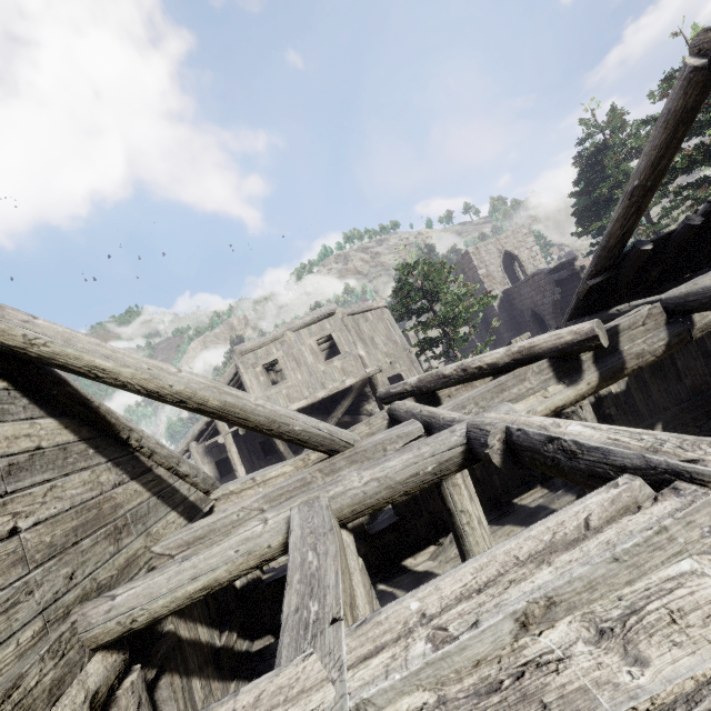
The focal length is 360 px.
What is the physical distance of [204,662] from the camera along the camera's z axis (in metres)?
5.33

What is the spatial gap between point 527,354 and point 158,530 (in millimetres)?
6263

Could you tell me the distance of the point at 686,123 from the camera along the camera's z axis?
5.02 meters

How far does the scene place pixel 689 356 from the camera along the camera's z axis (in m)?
8.77

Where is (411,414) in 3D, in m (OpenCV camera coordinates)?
(0.97, 1.03, 6.18)

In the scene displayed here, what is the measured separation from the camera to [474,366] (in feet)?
21.8

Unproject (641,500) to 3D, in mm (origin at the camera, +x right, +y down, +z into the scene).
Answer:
(1296, 657, 1610)

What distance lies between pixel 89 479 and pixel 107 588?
1234 mm

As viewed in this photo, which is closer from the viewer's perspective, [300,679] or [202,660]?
[300,679]

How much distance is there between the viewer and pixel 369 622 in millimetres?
1619

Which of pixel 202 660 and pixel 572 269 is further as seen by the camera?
pixel 572 269

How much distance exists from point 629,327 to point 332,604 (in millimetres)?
6373

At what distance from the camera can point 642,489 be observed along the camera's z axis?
1.64m

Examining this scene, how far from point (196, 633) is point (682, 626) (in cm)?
633

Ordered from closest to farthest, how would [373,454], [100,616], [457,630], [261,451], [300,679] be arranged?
[457,630], [300,679], [100,616], [373,454], [261,451]

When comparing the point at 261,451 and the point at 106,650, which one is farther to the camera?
the point at 261,451

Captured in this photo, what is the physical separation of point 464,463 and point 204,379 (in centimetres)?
324

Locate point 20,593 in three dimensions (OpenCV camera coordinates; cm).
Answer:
(-282, 200, 299)

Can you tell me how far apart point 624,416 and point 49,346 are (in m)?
10.8

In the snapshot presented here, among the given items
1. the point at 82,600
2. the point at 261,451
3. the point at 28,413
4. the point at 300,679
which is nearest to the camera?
the point at 300,679

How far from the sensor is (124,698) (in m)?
3.39

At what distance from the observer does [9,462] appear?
342cm

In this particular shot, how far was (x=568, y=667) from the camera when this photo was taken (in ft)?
3.79
